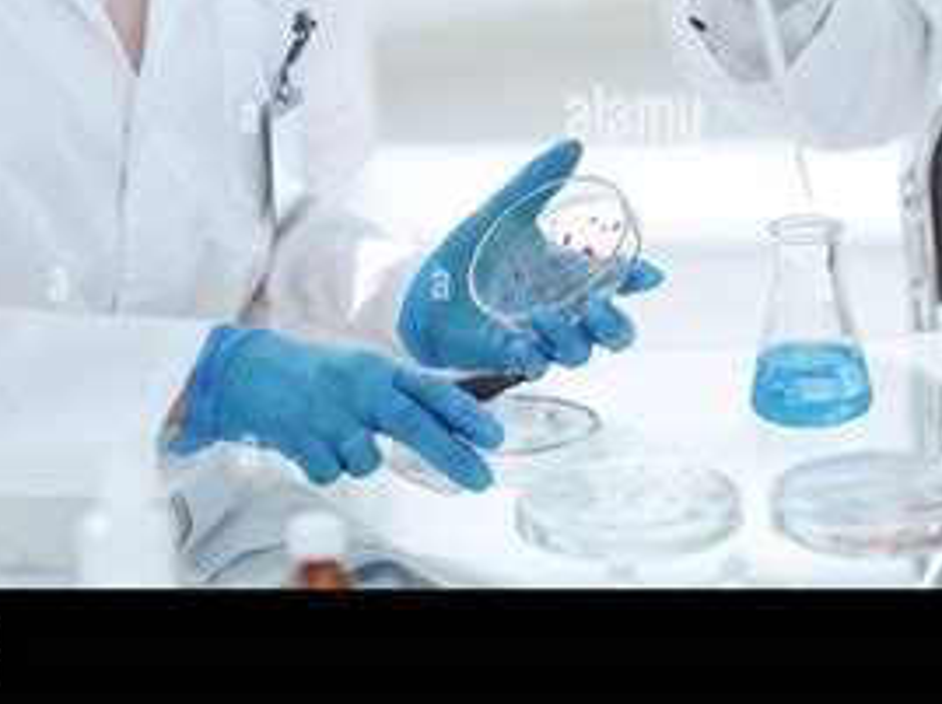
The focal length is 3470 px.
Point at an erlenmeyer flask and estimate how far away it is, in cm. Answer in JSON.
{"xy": [810, 334], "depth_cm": 171.3}
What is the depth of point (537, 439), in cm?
169.3
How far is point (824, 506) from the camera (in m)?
1.547
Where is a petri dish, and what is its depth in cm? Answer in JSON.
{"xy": [628, 513], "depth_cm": 153.5}
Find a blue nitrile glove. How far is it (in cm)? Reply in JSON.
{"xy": [330, 408], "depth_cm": 159.8}
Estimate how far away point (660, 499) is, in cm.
155.4
